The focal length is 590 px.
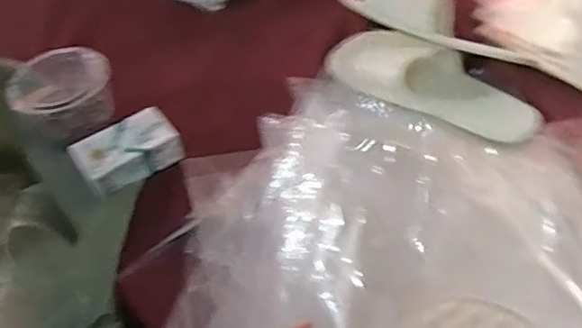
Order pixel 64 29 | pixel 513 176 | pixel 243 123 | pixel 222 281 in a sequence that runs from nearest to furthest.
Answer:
1. pixel 222 281
2. pixel 513 176
3. pixel 243 123
4. pixel 64 29

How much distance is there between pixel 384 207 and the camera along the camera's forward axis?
1.933ft

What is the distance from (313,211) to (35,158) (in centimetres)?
35.2

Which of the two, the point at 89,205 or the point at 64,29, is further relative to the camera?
the point at 64,29

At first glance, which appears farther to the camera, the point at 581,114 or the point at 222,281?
the point at 581,114

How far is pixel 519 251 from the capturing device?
55.3cm

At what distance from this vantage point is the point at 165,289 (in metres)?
0.58

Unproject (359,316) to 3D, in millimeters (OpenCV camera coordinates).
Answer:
(64, 142, 545)

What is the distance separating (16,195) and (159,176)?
235 mm

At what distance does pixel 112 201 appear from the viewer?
689mm

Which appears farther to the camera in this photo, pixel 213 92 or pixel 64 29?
pixel 64 29

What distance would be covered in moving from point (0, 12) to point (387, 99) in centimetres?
70.6

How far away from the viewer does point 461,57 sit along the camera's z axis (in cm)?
74.4

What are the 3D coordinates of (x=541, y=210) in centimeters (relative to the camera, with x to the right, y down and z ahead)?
(25.2, 4.7, 59.1)

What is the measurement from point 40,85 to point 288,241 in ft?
1.27

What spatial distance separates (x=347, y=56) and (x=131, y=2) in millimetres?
361

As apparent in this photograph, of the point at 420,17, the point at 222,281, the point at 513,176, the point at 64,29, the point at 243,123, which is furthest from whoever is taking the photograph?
the point at 64,29

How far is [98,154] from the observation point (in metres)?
0.66

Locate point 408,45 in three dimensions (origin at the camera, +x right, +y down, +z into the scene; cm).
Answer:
(14.7, -14.8, 73.3)

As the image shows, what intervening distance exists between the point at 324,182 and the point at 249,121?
13.8cm

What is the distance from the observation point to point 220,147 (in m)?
0.69

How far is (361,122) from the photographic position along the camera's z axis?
66.3cm

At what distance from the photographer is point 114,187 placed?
2.190 feet
